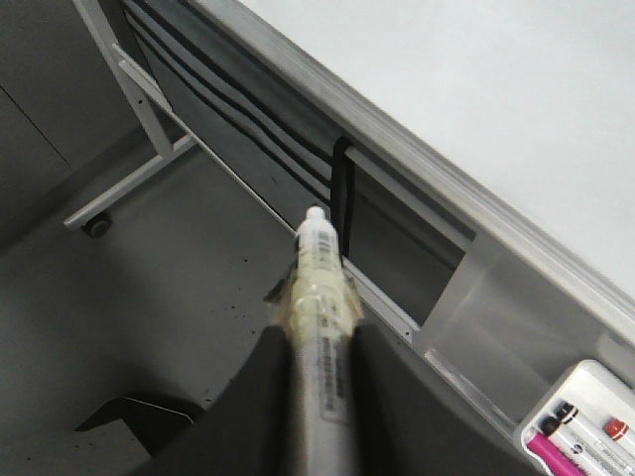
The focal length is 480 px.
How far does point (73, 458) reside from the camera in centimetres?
66.2

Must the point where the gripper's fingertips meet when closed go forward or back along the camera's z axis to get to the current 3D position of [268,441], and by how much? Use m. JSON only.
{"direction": "back", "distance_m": 0.043}

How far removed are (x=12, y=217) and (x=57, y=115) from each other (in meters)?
0.296

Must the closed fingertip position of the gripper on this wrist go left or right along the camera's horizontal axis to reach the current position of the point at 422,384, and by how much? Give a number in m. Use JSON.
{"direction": "right", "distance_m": 0.017}

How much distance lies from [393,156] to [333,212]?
0.775 ft

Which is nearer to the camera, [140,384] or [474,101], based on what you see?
[474,101]

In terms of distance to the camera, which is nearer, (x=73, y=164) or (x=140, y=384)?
(x=140, y=384)

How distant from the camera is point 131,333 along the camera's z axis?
3.601 ft

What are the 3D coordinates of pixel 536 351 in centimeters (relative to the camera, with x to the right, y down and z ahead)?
(18.0, 10.4, 41.1)

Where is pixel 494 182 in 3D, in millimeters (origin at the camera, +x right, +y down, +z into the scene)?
(93, -24, 261)

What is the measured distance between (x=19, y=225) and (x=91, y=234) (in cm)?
16.6

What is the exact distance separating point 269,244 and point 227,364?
0.955ft

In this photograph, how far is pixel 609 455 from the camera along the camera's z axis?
339 millimetres

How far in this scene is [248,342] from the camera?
1.075 meters

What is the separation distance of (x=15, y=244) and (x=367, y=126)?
119.5cm

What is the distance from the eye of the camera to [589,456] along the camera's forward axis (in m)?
0.339

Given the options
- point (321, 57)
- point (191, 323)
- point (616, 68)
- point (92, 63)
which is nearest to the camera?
point (616, 68)

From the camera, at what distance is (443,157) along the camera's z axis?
275 mm

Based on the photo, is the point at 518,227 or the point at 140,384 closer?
the point at 518,227

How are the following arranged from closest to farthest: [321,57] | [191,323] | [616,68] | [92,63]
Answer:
[616,68]
[321,57]
[92,63]
[191,323]

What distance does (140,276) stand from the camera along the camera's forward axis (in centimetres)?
115.6

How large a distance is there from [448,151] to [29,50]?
88.9cm

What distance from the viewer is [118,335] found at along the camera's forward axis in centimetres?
109.6

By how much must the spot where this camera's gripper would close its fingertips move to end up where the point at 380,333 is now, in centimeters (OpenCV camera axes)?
(1.2, -0.8, -1.0)

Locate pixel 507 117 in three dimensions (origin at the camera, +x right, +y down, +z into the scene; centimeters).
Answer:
(9.4, -5.6, 24.8)

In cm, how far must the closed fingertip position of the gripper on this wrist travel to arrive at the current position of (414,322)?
53.4

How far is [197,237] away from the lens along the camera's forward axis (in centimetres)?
119.0
